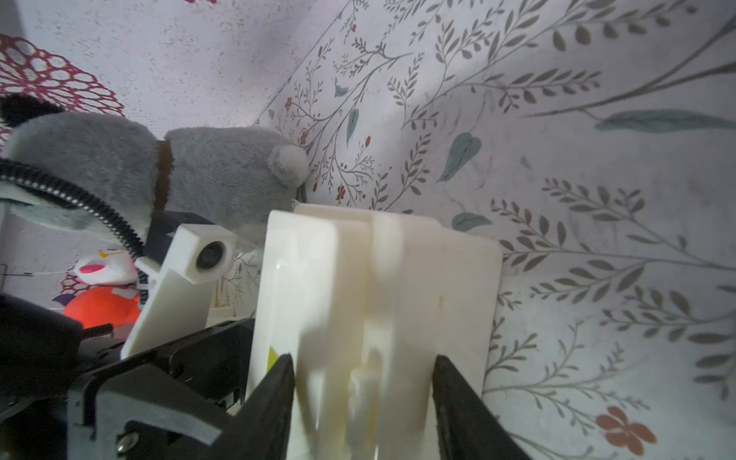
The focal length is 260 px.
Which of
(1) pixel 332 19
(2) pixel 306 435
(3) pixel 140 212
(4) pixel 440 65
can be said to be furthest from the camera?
(1) pixel 332 19

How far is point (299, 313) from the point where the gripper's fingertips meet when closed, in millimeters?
32

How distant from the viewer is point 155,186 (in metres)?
0.236

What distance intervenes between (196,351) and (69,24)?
42.7cm

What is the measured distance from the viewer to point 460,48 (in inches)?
6.44

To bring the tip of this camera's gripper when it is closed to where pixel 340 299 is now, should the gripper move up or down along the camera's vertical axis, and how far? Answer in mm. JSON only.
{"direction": "up", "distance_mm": 28}

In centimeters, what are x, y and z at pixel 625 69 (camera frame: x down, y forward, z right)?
(-6.1, 10.7, 10.9)

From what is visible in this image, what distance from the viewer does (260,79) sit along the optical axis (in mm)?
411

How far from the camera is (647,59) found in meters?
0.102

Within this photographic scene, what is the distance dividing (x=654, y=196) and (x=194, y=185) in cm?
30.9

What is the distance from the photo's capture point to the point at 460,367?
0.372ft

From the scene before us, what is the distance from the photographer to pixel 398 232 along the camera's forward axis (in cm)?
8.3

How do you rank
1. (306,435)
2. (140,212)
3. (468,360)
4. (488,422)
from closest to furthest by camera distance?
1. (488,422)
2. (306,435)
3. (468,360)
4. (140,212)

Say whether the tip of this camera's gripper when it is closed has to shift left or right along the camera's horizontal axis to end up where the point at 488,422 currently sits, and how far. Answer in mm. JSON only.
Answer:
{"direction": "right", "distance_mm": 31}

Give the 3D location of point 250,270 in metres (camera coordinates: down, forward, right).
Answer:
(0.063, 0.388, -0.172)

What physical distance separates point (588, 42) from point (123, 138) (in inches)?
12.84

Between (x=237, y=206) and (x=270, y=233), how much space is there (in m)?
0.144

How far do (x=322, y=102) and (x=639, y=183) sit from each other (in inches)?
10.27

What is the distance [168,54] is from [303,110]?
228 mm

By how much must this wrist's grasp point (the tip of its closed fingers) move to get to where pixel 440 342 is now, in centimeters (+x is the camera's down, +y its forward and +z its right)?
(-0.9, 0.3, 2.8)

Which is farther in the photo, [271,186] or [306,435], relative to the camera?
[271,186]

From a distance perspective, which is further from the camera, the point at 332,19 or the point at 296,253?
the point at 332,19

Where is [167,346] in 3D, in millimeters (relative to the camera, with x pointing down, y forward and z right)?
(72, 164, -126)

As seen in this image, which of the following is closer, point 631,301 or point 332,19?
point 631,301

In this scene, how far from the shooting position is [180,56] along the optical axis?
1.200 feet

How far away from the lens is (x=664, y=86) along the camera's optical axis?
0.322 feet

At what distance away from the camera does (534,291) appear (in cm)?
12.3
